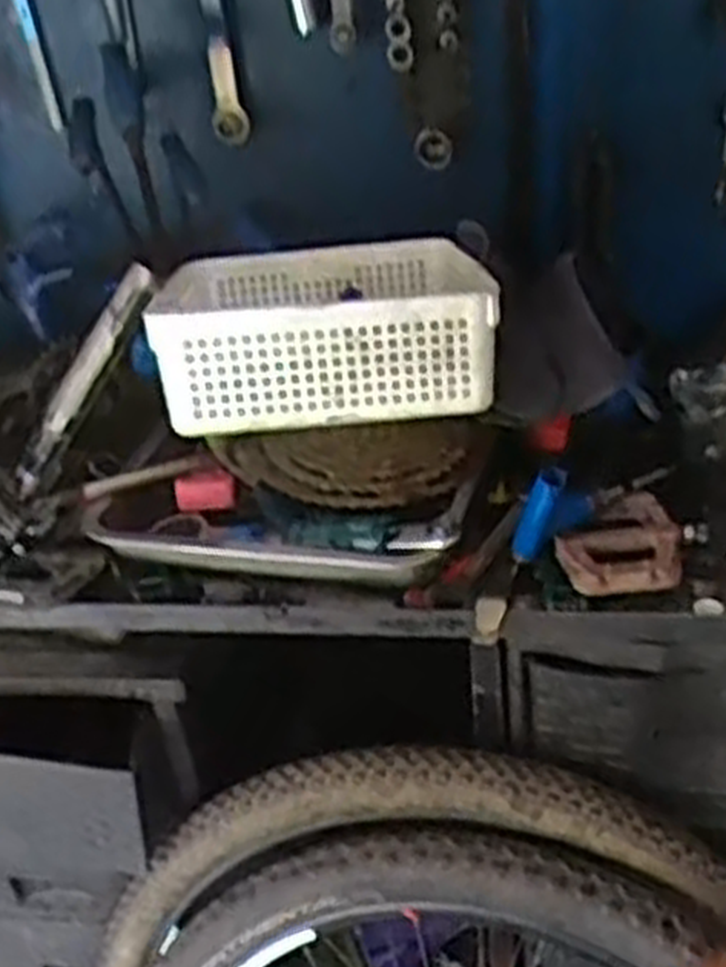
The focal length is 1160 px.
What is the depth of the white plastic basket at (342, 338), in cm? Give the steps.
Edge pixels: (149, 347), (499, 316)
Actual size ≈ 28.8 cm
Size in pixels = sqrt((499 - 149)^2 + (347 - 316)^2) = 351 px
Distance = focal length * actual size / size in pixels = 1160 * 28.8 / 351 = 95.2 cm
